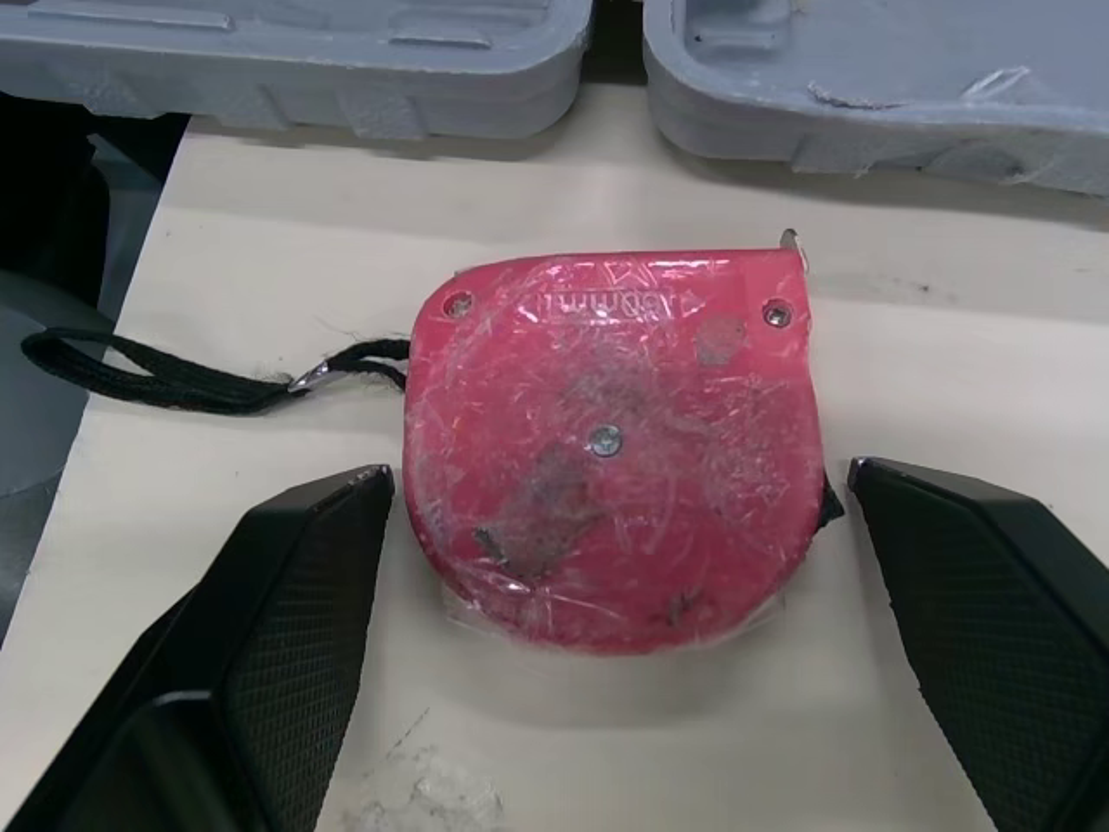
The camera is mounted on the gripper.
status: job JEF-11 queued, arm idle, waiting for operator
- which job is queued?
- JEF-11
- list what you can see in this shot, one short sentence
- A red tape measure with a black wrist strap, two grey plastic bins or trays, a pale tabletop and two black gripper fingers.
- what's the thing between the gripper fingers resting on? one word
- Table
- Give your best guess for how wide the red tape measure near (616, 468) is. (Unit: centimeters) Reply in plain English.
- 5.4 cm wide.
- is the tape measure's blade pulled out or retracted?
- Retracted, just the end tip showing
